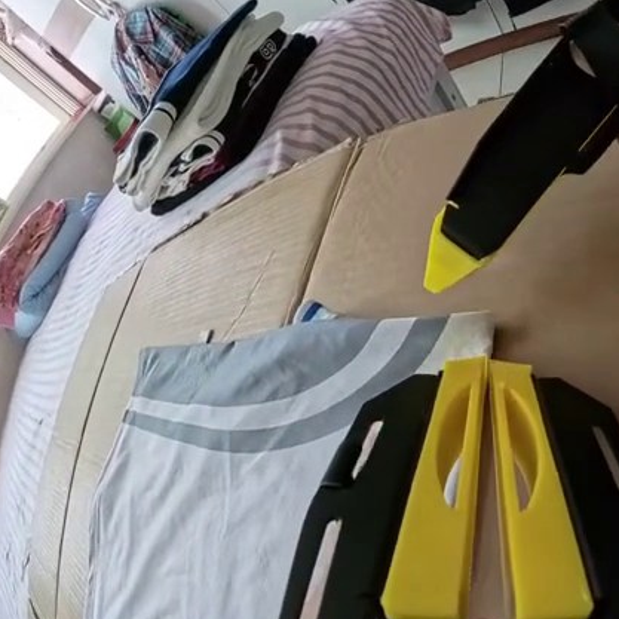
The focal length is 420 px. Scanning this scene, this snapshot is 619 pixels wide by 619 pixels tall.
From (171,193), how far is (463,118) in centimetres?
72.2

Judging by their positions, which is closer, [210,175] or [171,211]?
[210,175]

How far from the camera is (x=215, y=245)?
1.870 ft

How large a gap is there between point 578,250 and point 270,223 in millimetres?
344

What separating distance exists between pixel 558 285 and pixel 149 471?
424 millimetres

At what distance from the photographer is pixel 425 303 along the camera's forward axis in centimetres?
26.4

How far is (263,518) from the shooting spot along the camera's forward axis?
270mm

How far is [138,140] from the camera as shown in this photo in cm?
74.1

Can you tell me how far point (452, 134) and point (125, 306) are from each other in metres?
0.692

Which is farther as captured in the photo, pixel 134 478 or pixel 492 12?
pixel 492 12

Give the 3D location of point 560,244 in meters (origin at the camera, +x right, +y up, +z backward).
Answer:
(0.143, 0.043, -0.212)

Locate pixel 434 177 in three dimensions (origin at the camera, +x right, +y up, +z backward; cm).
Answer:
(9.6, 11.1, -32.7)

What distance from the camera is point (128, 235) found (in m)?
1.233

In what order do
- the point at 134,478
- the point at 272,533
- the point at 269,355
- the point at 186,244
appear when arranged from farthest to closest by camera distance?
the point at 186,244 > the point at 134,478 > the point at 269,355 > the point at 272,533

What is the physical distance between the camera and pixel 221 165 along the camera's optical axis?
0.777m

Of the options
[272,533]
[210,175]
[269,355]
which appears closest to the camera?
[272,533]

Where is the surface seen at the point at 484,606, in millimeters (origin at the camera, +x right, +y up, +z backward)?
(69, -136, -147)

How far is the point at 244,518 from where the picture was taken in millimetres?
285

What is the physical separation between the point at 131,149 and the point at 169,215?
22.2 centimetres

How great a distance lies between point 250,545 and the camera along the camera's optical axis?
10.62 inches

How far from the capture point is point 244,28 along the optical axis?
79.7cm

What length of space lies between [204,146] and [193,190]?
0.152 metres

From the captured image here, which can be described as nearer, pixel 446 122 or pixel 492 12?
pixel 446 122
